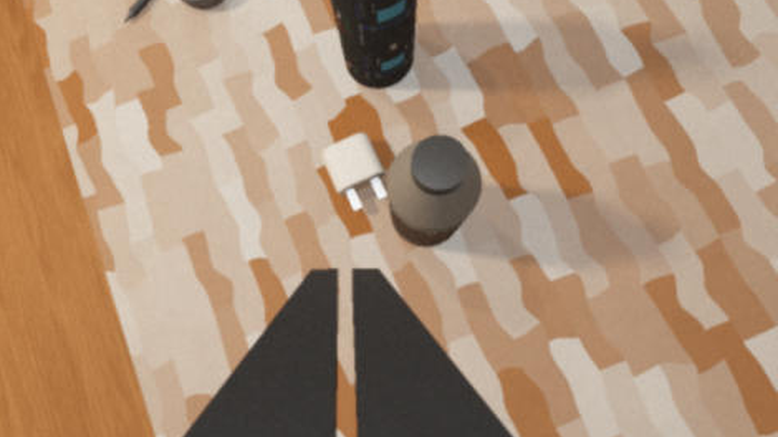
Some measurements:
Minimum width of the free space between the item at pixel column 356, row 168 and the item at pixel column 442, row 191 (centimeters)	0.5
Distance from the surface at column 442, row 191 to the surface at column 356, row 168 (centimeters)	13.1
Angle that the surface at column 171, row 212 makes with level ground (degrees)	0
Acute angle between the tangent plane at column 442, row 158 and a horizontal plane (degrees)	0
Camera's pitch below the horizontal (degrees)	79
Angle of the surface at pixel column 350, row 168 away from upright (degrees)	90
